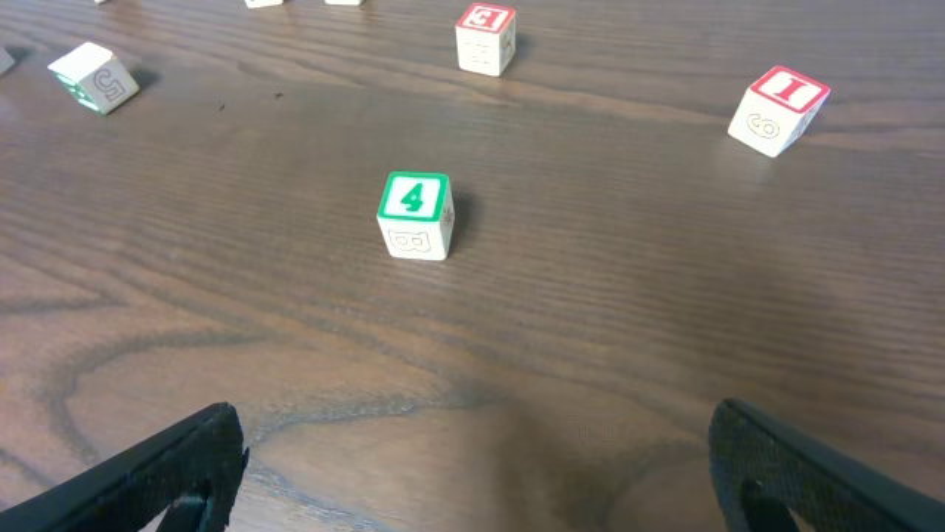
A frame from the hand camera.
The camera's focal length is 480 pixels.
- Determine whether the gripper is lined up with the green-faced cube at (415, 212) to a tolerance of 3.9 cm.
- yes
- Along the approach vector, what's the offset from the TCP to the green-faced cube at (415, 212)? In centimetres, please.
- roughly 14 cm
